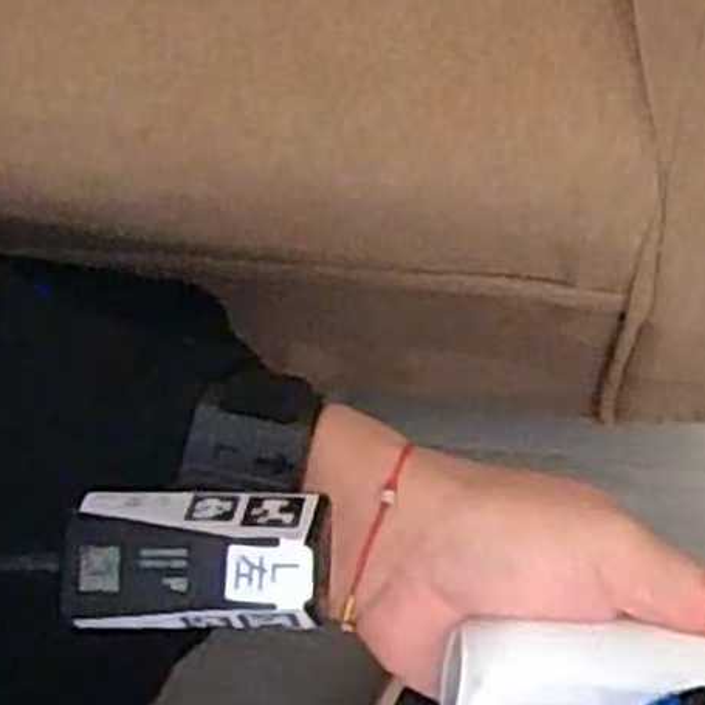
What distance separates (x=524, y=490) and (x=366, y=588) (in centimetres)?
5.4

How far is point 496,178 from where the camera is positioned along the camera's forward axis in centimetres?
36.0

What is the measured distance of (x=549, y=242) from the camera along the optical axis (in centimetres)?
39.6

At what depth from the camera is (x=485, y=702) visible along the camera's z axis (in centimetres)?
32.3

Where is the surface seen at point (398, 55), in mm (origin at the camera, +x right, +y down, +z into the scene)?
(15, -94, 343)

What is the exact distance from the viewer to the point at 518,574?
0.324 m

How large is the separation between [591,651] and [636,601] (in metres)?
0.019

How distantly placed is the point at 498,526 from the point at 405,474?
0.031 m

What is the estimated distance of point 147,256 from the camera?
46.0cm

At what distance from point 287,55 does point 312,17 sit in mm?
15

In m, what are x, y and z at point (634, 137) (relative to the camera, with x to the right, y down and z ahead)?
(0.090, -0.068, 0.343)

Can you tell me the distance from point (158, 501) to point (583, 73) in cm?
17.9

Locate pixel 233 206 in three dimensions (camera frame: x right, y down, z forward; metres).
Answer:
(-0.041, -0.051, 0.389)

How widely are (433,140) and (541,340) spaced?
170 millimetres

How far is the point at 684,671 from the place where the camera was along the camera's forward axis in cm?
32.3

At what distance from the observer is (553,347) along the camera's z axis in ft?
1.646

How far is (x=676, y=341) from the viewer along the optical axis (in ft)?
1.503

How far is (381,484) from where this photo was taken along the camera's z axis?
0.332m
